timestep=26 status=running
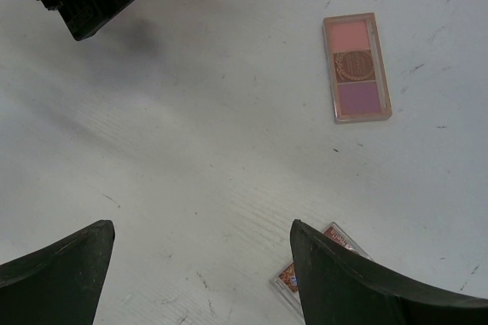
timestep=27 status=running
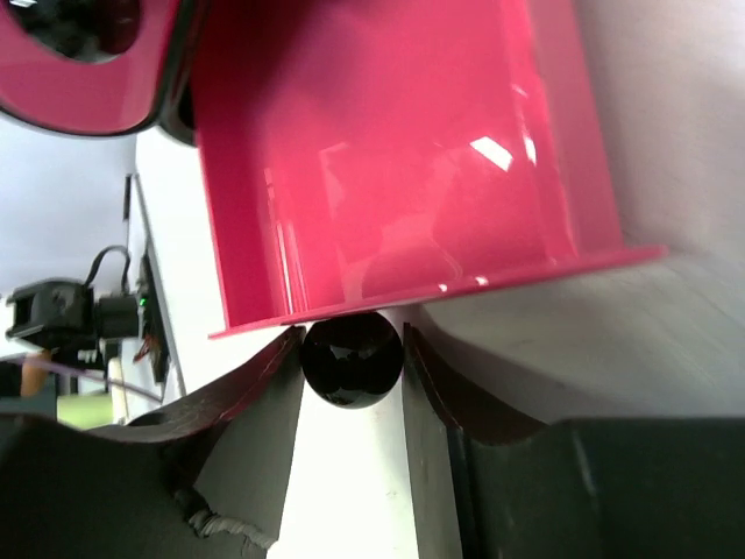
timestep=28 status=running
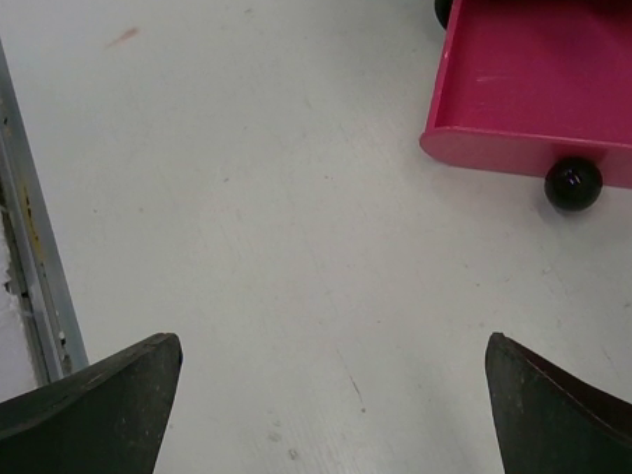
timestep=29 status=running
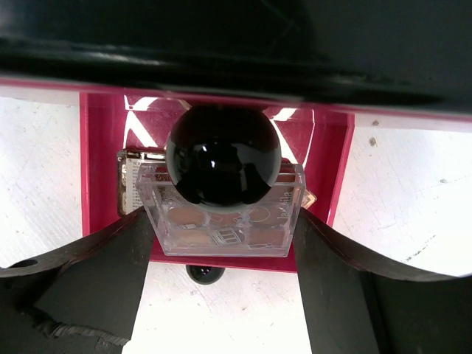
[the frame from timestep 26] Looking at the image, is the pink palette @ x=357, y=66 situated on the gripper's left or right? The answer is right.
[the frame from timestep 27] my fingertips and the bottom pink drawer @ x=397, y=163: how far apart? Looks like 57 mm.
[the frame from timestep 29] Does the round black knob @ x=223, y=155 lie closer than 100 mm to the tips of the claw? Yes.
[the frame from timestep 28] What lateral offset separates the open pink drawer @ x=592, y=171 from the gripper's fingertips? 132 mm to the right to line up with the open pink drawer @ x=592, y=171.
